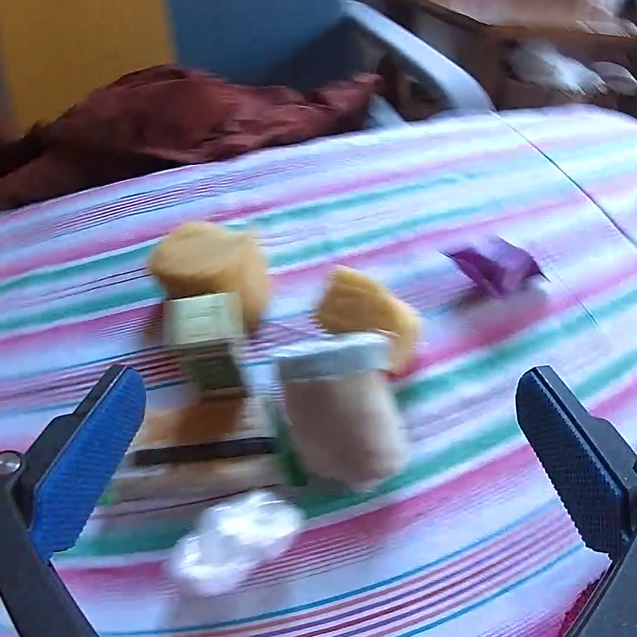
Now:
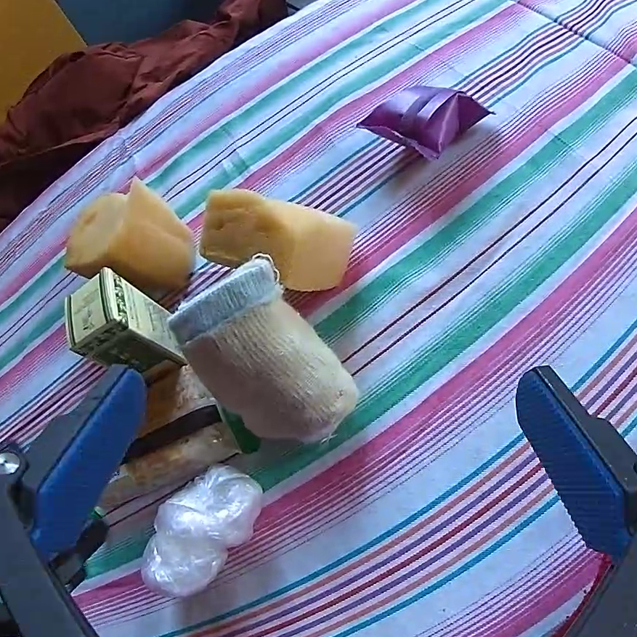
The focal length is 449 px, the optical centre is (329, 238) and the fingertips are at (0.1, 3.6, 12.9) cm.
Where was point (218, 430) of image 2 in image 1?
[273, 460]
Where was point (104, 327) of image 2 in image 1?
[216, 342]
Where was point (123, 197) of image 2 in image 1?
[224, 230]
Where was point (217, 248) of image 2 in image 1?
[334, 313]
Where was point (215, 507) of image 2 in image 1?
[262, 522]
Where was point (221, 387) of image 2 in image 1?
[308, 425]
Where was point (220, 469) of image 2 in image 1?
[266, 493]
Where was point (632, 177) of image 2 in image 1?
[635, 357]
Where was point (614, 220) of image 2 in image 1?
[615, 385]
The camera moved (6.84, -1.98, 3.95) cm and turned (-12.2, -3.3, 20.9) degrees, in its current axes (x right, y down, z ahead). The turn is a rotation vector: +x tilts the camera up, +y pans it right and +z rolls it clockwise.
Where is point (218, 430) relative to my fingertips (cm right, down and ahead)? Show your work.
In image 1: (273, 460)
Lens distortion: too large to triangulate
Depth ≈ 18.7 cm
Right of the camera ≈ -5.1 cm
Down from the camera ≈ 8.8 cm
From the fingertips = (right, down, depth) - fingertips = (-5.1, 8.8, 18.7) - (0.1, 3.6, 12.9) = (-5.2, 5.2, 5.8) cm
Between the fingers? no
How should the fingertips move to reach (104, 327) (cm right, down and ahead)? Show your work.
In image 1: (216, 342)
Lens distortion: too large to triangulate
Depth ≈ 17.2 cm
Right of the camera ≈ -9.6 cm
Down from the camera ≈ 3.8 cm
From the fingertips = (right, down, depth) - fingertips = (-9.6, 3.8, 17.2) - (0.1, 3.6, 12.9) = (-9.7, 0.2, 4.3) cm
Between the fingers? no
